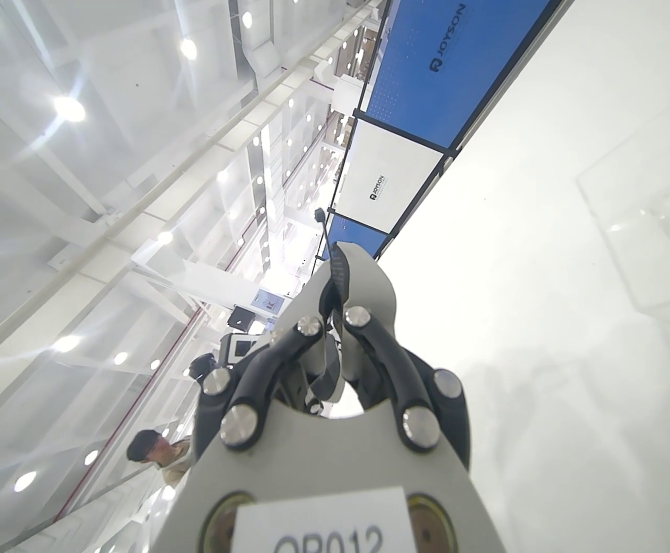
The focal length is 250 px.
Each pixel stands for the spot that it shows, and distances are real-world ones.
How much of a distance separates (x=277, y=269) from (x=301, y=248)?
112.3 cm

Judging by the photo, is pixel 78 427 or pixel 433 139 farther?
pixel 78 427

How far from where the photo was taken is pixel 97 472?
18.882 ft

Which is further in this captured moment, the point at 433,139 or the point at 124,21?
the point at 124,21

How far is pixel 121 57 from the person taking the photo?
168.40 inches

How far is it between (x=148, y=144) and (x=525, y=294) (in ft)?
24.04

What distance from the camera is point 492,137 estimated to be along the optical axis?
370 millimetres

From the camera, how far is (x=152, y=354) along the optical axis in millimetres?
6900

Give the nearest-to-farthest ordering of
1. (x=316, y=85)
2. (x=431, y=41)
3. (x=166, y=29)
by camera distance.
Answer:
(x=431, y=41) < (x=166, y=29) < (x=316, y=85)

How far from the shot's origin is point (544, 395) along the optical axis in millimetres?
150

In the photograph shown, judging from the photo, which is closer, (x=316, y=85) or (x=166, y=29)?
(x=166, y=29)

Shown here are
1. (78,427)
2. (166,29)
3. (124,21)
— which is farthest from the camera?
(78,427)

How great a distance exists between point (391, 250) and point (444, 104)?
1.96 metres

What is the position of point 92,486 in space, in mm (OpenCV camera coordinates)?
(-6178, 5536, 5693)

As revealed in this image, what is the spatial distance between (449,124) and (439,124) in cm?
8.2

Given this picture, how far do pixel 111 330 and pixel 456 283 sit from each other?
789.5 cm

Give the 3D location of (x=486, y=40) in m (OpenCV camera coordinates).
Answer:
(1.028, -1.568, 1.646)

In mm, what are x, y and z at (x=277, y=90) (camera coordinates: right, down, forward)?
(-1899, -5401, 7246)

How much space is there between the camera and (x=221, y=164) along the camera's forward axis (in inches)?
241.02

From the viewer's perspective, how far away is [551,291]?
0.17 m

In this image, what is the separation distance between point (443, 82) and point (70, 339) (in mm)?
7711

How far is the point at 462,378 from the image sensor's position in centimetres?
22.5

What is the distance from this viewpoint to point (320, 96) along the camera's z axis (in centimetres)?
838.9
